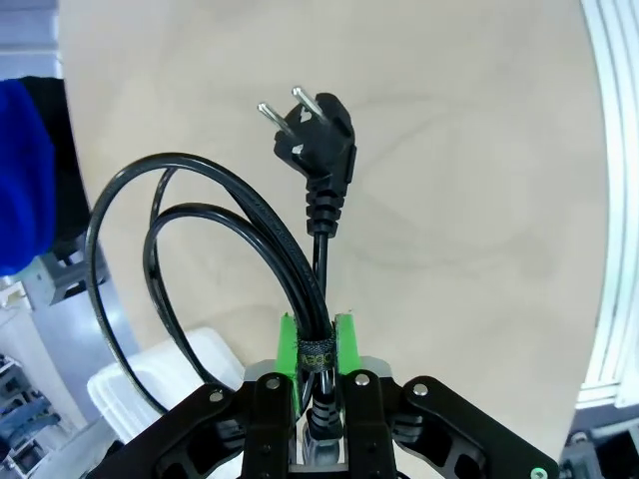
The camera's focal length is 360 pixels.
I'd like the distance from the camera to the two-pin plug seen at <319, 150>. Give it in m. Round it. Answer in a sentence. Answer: The two-pin plug seen at <319, 150> has a depth from the camera of 0.14 meters.
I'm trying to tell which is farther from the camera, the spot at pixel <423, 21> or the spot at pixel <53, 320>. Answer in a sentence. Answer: Between the spot at pixel <53, 320> and the spot at pixel <423, 21>, the one that lies farther from the camera is the spot at pixel <53, 320>.
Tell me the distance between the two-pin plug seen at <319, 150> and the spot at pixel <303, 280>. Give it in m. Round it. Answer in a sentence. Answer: The vector from the two-pin plug seen at <319, 150> to the spot at pixel <303, 280> has a length of 0.05 meters.
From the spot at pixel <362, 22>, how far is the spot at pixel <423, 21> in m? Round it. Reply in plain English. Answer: Straight-line distance, the spot at pixel <362, 22> to the spot at pixel <423, 21>: 0.05 meters.
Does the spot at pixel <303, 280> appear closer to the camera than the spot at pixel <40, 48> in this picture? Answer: yes
